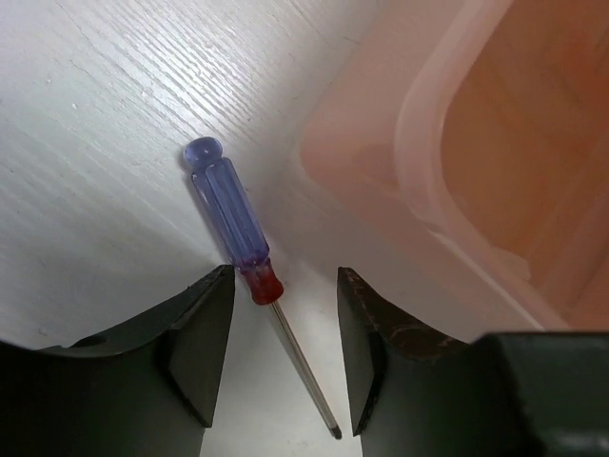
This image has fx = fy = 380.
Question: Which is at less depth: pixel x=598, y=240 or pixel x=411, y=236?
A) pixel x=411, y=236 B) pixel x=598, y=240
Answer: A) pixel x=411, y=236

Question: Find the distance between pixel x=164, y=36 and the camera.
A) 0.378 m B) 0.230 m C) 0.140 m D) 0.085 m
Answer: C) 0.140 m

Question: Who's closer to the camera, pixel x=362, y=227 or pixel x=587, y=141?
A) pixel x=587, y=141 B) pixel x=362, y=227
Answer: B) pixel x=362, y=227

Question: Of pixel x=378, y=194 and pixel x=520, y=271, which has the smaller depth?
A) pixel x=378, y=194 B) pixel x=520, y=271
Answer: A) pixel x=378, y=194

